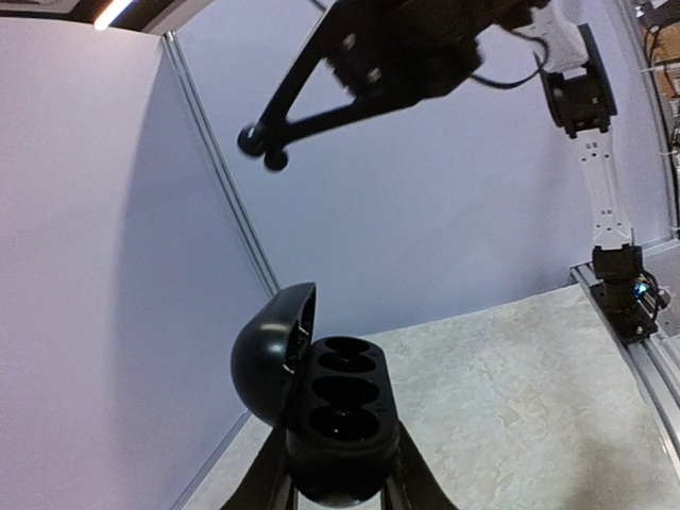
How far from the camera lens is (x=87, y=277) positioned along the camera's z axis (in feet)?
1.662

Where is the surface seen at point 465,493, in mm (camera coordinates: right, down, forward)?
(154, 292, 347)

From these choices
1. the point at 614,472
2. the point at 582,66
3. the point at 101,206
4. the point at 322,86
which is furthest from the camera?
the point at 322,86

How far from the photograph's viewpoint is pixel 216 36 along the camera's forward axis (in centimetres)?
78.0

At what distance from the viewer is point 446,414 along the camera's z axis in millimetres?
497

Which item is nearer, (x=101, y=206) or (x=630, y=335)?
(x=630, y=335)

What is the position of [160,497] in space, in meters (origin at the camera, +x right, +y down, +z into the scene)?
(-0.307, 0.432, 0.478)

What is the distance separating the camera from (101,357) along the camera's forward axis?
48.8 centimetres

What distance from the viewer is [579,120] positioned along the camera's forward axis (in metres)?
0.382

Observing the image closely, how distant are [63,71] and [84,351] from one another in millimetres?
530

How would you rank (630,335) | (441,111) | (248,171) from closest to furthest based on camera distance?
(630,335) < (441,111) < (248,171)

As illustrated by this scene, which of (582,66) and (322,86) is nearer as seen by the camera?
(582,66)

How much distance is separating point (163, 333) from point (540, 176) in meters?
0.819

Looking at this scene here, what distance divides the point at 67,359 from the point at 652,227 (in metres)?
1.163

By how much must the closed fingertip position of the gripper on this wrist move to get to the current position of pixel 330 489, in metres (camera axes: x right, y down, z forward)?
(-0.002, -0.007, -0.033)

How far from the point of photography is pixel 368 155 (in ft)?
2.545

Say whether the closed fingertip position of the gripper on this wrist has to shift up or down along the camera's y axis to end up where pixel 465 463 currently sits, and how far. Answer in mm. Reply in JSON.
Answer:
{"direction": "down", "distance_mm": 224}

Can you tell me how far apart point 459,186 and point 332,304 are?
43.9cm

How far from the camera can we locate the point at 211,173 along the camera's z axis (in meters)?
0.879

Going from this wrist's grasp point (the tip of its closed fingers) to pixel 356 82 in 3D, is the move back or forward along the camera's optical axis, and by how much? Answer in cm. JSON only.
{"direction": "forward", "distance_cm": 8.2}

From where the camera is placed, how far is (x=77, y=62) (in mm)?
540

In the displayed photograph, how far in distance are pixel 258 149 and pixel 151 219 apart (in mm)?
611

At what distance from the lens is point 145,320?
1.941 feet

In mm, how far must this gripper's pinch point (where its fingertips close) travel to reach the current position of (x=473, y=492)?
382

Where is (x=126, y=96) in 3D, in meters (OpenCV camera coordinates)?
(-0.466, -0.341, 0.661)

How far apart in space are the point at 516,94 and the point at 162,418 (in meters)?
0.923

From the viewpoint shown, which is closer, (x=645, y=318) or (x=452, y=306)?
(x=645, y=318)
